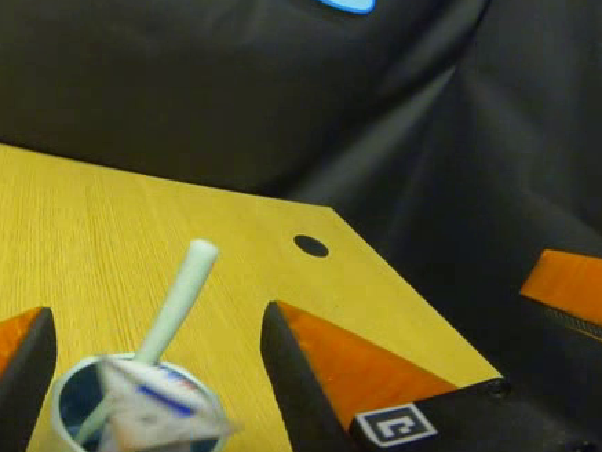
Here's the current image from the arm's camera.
Operator: The surface at (x=396, y=105) — depth?
Robot: From where the picture was taken, the surface at (x=396, y=105) is about 71.3 cm away.
Operator: please estimate depth for the surface at (x=350, y=42)
Robot: The surface at (x=350, y=42) has a depth from the camera of 56.7 cm.
Operator: Depth reading at the surface at (x=263, y=382)?
Robot: As far as I can tell, the surface at (x=263, y=382) is 33.6 cm from the camera.
Operator: So how far away from us is the surface at (x=320, y=226) in this picture?
Robot: As far as I can tell, the surface at (x=320, y=226) is 67.1 cm from the camera.
